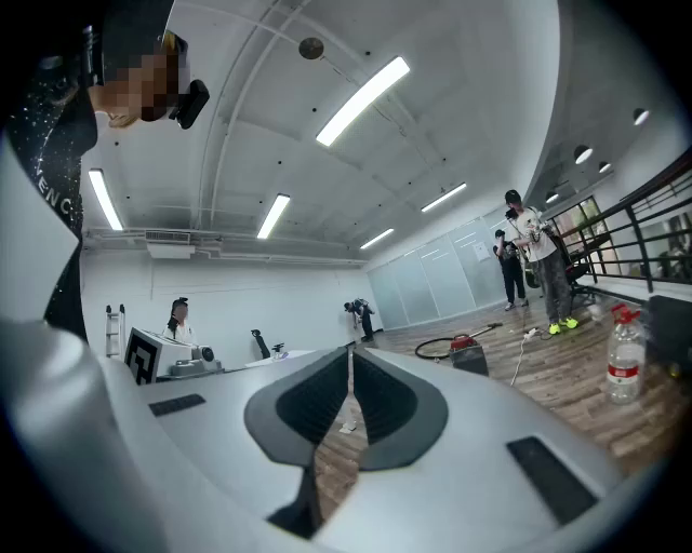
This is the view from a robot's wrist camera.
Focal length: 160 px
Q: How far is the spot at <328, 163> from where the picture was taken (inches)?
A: 118.7 in
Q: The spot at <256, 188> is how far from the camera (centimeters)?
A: 294.4 cm
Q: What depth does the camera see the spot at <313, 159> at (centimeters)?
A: 280.7 cm
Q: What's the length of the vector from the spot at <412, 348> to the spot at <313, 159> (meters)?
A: 4.325 m
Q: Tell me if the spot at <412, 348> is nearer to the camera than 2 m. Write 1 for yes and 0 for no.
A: 0
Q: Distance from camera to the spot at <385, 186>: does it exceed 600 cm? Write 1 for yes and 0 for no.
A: 0
